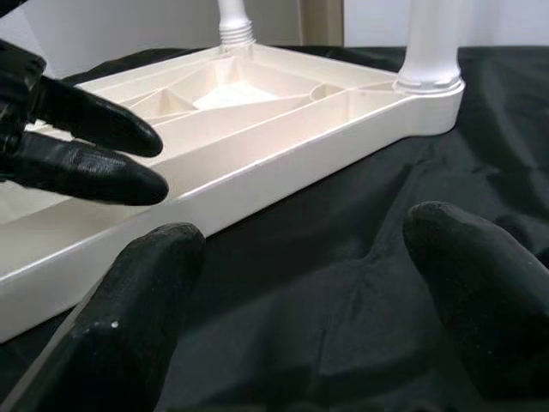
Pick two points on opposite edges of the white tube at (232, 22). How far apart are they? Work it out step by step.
Real size ≈ 4.2 cm
Edges: (220, 24), (250, 20)
Size in the image = √((250 - 220)² + (24 - 20)²) = 30 px
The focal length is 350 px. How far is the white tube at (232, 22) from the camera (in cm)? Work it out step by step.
Distance from the camera = focal length × real size / size in the image = 350 × 4.2 / 30 = 49.0 cm
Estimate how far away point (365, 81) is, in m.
0.312
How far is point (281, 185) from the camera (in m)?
0.227
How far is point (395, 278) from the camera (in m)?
0.173
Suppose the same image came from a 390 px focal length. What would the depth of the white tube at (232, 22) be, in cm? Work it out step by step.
Distance from the camera = focal length × real size / size in the image = 390 × 4.2 / 30 = 54.6 cm
